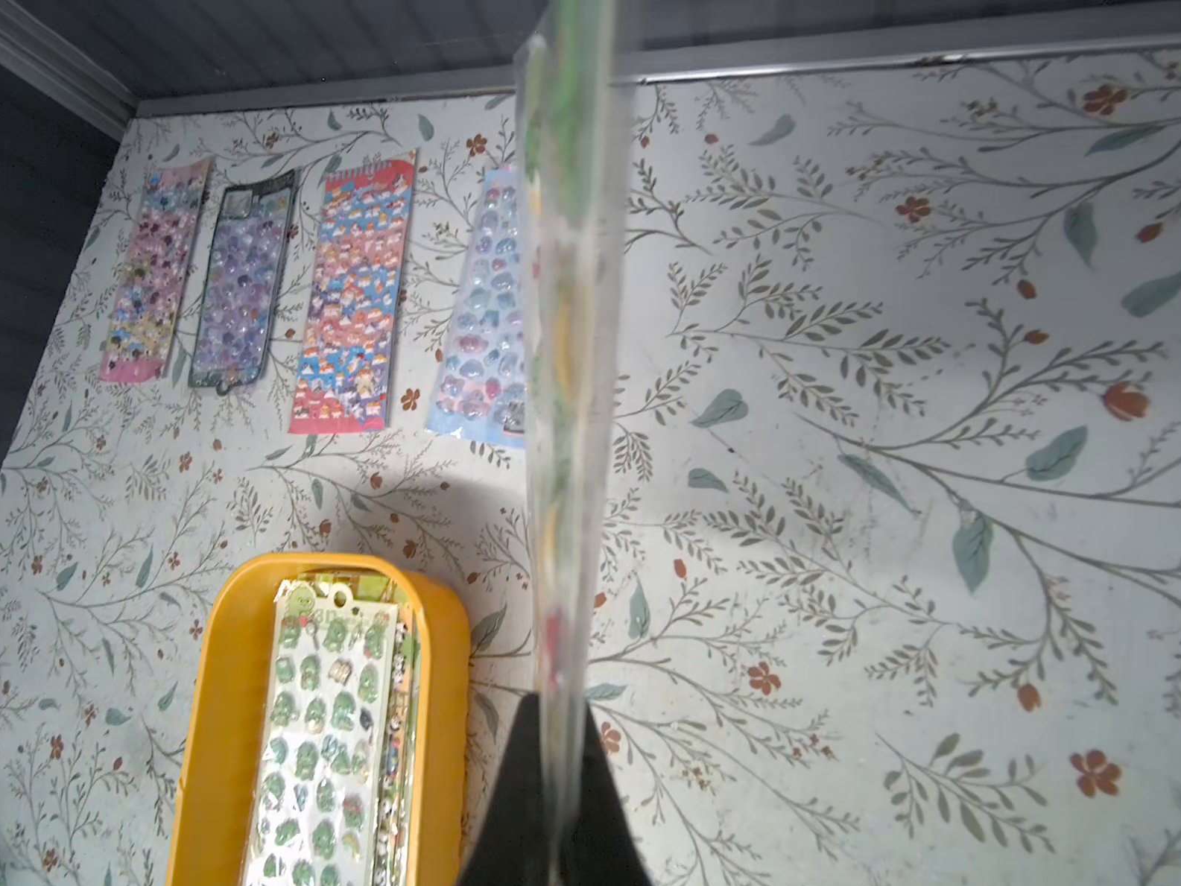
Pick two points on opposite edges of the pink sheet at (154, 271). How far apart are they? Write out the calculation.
Real size ≈ 22.1 cm
Endpoints: (129, 383), (178, 167)
Size in the image = √((178 - 129)² + (383 - 167)²) = 221 px
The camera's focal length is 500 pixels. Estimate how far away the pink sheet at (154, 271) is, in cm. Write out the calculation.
Distance = focal length · real size / size in the image = 500 · 22.1 / 221 = 50.0 cm
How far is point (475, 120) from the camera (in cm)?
39.8
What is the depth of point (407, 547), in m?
0.344
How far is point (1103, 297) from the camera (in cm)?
23.6
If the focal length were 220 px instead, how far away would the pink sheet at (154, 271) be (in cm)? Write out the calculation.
Distance = focal length · real size / size in the image = 220 · 22.1 / 221 = 22.0 cm
